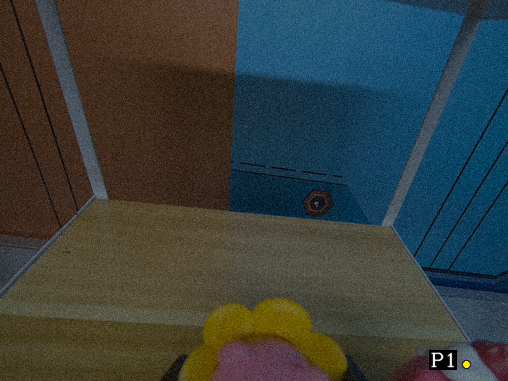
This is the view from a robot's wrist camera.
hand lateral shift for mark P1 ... right: 7 cm
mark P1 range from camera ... 9 cm
